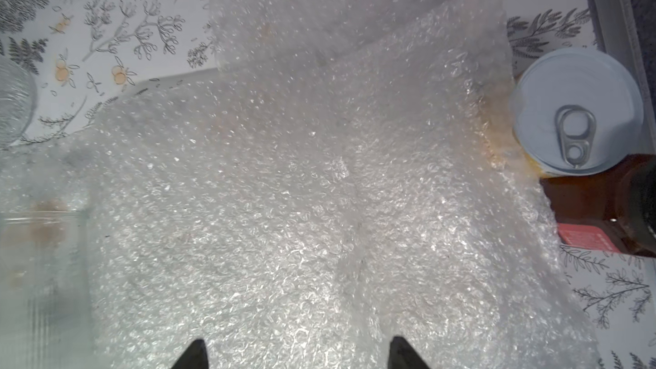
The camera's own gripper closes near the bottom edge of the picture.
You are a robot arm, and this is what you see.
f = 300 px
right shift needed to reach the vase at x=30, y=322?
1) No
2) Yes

1

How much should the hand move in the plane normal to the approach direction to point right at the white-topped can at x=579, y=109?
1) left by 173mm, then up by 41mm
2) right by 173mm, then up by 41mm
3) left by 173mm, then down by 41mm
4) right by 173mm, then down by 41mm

2

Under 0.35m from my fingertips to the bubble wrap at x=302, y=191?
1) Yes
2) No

1

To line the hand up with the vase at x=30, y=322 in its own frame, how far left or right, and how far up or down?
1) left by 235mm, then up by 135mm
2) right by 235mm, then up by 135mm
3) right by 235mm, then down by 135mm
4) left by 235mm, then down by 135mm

4

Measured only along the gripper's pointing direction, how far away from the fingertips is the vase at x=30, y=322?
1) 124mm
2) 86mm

1

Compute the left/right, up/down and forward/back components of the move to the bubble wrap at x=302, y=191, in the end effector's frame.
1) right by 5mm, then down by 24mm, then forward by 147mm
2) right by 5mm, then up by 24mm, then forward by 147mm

1

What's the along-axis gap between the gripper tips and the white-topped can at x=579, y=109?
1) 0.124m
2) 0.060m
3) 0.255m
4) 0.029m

1

